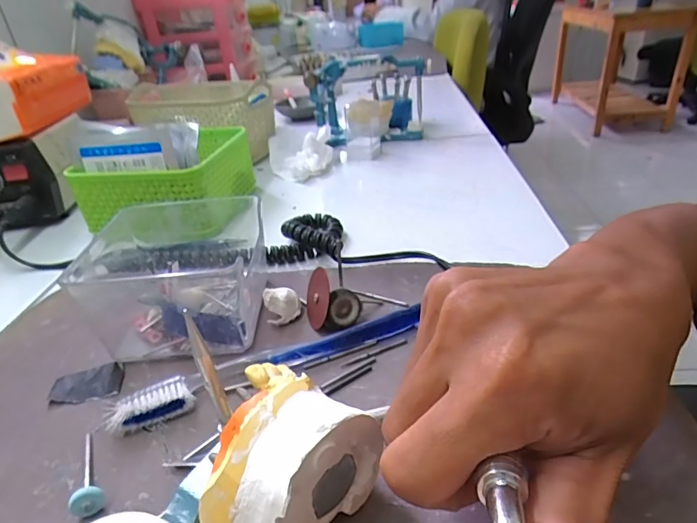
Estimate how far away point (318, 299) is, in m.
0.280
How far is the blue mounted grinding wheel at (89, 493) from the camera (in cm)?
20.4
